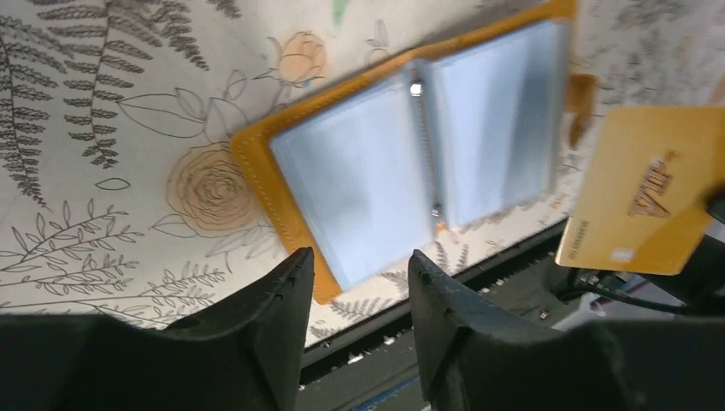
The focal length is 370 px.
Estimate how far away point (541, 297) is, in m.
0.331
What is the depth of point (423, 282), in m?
0.106
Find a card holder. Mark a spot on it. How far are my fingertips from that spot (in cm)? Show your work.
Where the fingertips would meet: pixel (358, 256), depth ≈ 14.9 cm
Card holder: pixel (343, 162), depth ≈ 15.0 cm
Ahead = object depth − fingertip depth = 15.0 − 14.9 = 0.1 cm
Right of the fingertips ≈ -0.6 cm
Down from the fingertips ≈ -3.8 cm
Straight-line distance = √(ahead² + right² + down²) = √(0.1² + (-0.6)² + (-3.8)²) = 3.8 cm
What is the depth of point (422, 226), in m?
0.193
